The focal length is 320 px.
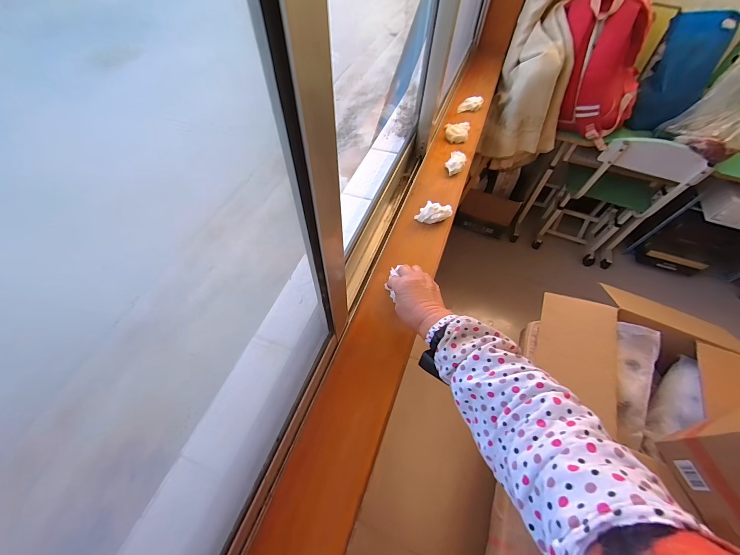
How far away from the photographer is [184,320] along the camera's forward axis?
141.7cm

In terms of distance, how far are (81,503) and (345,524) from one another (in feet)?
4.052

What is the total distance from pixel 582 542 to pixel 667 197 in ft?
5.431

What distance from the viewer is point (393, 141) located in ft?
2.932

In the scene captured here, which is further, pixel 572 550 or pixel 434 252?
pixel 434 252

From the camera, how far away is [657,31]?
1.233 meters

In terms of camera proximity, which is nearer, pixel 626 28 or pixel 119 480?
pixel 626 28

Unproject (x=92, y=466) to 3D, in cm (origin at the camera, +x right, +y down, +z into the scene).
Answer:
(-97.7, 66.7, 111.6)

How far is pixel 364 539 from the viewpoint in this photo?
1.066 m

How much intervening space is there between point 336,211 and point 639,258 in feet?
6.809

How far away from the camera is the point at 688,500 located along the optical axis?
674mm

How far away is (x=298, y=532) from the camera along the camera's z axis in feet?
1.337

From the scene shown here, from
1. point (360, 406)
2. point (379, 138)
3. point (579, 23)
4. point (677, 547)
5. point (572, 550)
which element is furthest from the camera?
point (579, 23)

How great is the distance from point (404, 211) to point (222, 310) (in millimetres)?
1147

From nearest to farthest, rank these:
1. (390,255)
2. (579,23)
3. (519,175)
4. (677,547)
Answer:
(677,547) < (390,255) < (579,23) < (519,175)

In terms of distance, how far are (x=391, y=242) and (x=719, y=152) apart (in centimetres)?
130.6

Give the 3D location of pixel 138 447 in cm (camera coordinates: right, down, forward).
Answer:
(-87.1, 64.0, 118.8)

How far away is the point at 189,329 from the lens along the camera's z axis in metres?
1.414

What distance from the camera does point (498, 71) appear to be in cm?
113.7

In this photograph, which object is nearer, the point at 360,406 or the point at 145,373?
the point at 360,406

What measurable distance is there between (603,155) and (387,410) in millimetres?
1364

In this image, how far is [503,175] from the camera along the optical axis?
1.591m

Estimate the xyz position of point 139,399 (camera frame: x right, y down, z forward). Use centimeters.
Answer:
(-92.3, 49.0, 126.6)
